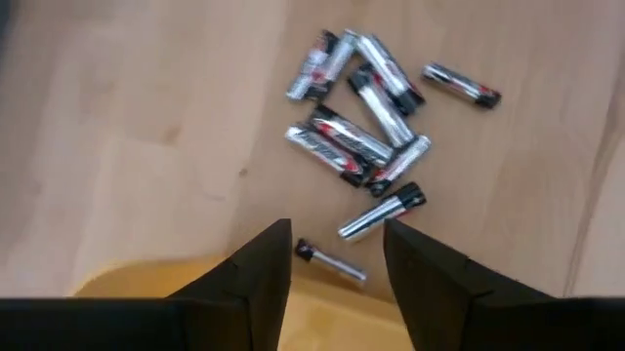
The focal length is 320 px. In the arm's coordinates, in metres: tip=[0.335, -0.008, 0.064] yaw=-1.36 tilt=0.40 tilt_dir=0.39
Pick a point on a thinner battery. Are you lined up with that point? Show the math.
Thinner battery: at (348, 164)
Spot straight below the gripper: (343, 217)
Gap right in the image ~ 0.002 m
Gap up in the image ~ 0.029 m
Image right, in the arm's axes = (cos(yaw), sin(yaw)) = (cos(-1.36), sin(-1.36)) = (0.209, -0.978)
Image up, in the arm's axes = (-sin(yaw), cos(yaw)) = (0.978, 0.209)
Move = gap right * image right + gap up * image up = 0.002 * (0.209, -0.978) + 0.029 * (0.978, 0.209) = (0.029, 0.004) m
Target = tip + move = (0.335, -0.008) + (0.029, 0.004) = (0.364, -0.004) m
Distance to move = sqrt(0.029**2 + 0.004**2) = 0.029 m
Lined up (within 0.02 m)? 0.029 >= 0.02, so no
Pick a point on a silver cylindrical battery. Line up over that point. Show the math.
Silver cylindrical battery: at (406, 198)
Spot straight below the gripper: (343, 217)
Gap right in the image ~ 0.034 m
Gap up in the image ~ 0.010 m
Image right, in the arm's axes = (cos(yaw), sin(yaw)) = (cos(-1.36), sin(-1.36)) = (0.209, -0.978)
Image up, in the arm's axes = (-sin(yaw), cos(yaw)) = (0.978, 0.209)
Move = gap right * image right + gap up * image up = 0.034 * (0.209, -0.978) + 0.010 * (0.978, 0.209) = (0.017, -0.031) m
Target = tip + move = (0.335, -0.008) + (0.017, -0.031) = (0.352, -0.039) m
Distance to move = sqrt(0.017**2 + (-0.031)**2) = 0.035 m
Lined up before the move (within 0.02 m)? 0.035 >= 0.02, so no
